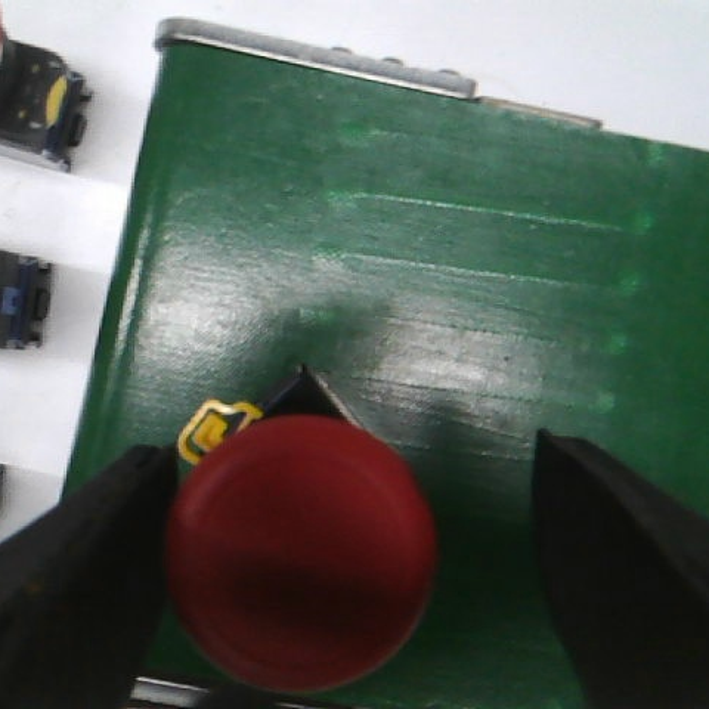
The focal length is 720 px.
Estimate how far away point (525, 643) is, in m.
0.175
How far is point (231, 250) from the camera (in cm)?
17.6
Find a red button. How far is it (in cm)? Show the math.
Position in the image: (303, 545)
Edge pixels: (167, 553), (435, 553)
Size in the image = 435 - 167 = 268 px
True size ≈ 3.7 cm
Distance from the camera = focal length × true size / size in the image = 720 × 3.7 / 268 = 9.9 cm
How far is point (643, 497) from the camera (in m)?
0.096
